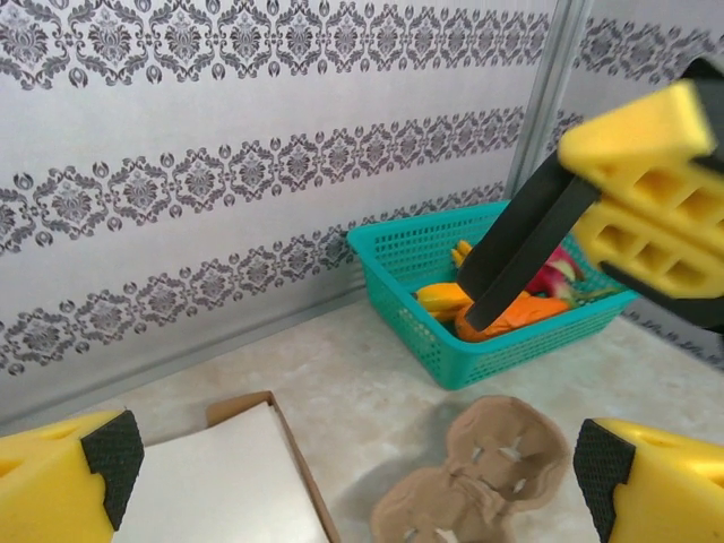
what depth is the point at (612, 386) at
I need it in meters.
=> 0.546 meters.
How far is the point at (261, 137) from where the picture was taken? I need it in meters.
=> 0.486 meters.
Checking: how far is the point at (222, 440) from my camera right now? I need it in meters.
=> 0.400 meters.
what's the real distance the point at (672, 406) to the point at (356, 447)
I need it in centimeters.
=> 38.6 centimeters.
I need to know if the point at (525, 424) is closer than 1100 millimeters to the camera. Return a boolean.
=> True
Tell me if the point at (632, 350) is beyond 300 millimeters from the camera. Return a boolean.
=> True
